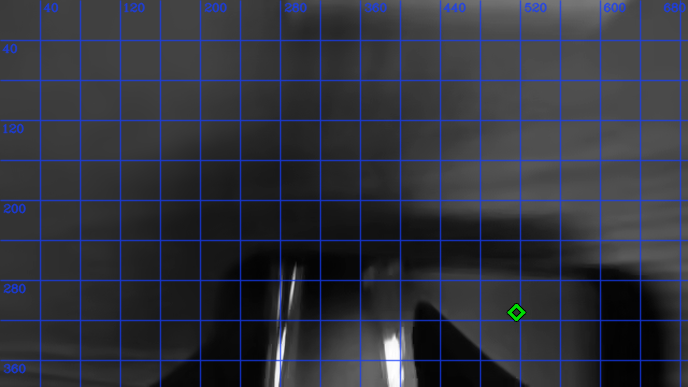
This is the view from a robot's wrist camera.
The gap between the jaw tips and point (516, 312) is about 11.9 cm.
